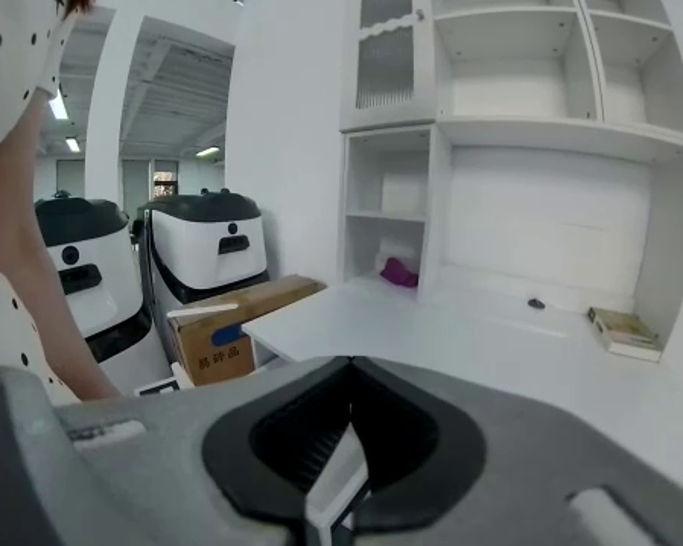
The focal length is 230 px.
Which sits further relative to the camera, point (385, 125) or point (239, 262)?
point (239, 262)

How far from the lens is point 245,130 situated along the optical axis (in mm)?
1311

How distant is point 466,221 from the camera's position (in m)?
0.700

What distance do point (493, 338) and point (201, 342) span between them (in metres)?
0.826

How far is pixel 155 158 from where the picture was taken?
450.3 cm

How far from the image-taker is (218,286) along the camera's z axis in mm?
963

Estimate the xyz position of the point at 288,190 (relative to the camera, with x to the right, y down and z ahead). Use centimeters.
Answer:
(-29.0, -43.5, 116.5)

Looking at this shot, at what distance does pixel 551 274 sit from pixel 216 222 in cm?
126.5

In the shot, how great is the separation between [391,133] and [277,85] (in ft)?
3.271

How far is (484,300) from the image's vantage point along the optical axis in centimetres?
64.0

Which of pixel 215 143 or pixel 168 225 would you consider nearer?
pixel 168 225

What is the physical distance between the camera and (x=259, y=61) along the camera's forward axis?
43.45 inches

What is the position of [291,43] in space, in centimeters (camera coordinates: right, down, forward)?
(-30.8, -128.8, 91.7)

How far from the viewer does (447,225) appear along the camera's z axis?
742mm

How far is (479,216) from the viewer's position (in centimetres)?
66.9

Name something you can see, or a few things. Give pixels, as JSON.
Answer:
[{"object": "book", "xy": [624, 329]}]

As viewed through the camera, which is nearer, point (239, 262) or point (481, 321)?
point (481, 321)

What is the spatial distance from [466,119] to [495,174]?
0.885ft
